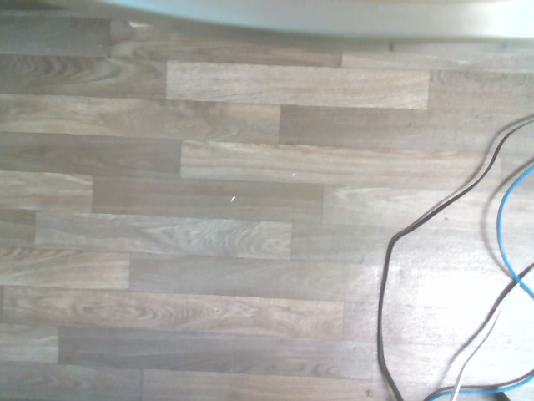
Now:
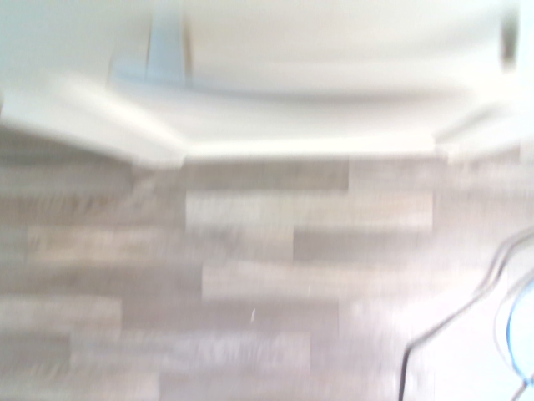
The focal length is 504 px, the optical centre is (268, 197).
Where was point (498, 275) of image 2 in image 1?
[492, 164]
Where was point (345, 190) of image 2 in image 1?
[338, 68]
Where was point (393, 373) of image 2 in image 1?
[376, 266]
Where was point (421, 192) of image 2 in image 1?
[418, 74]
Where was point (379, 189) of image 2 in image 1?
[373, 69]
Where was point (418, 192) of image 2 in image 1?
[414, 74]
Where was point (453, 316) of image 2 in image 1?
[443, 206]
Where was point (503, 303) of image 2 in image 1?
[496, 194]
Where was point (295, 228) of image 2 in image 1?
[282, 108]
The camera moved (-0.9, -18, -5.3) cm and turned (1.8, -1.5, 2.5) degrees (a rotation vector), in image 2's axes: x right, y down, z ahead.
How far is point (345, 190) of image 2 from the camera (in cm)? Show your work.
In image 1: (338, 68)
Lens distortion: small
Corrected for the turn = (338, 68) rotated by (-1.8, 1.5, -2.5) degrees = (346, 81)
Parallax in y = 81 - 190 = -109 px
Pixels from centre = 81 - 197 = -116 px
Depth = (focal length × move down - pixels from centre × move ahead) / parallax = (504 × (-18) - (-116) × (-5.3)) / (-109) = (-9072 - 614.8) / (-109) = -9686.8 / (-109) = 88.9 cm
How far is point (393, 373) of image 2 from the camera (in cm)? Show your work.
In image 1: (376, 266)
Lens distortion: small
Corrected for the turn = (376, 266) rotated by (-1.8, 1.5, -2.5) degrees = (394, 278)
Parallax in y = 278 - 373 = -95 px
Pixels from centre = 278 - 197 = 81 px
Depth = (focal length × move down - pixels from centre × move ahead) / parallax = (504 × (-18) - 81 × (-5.3)) / (-95) = (-9072 - (-429.3)) / (-95) = -8642.7 / (-95) = 91.0 cm
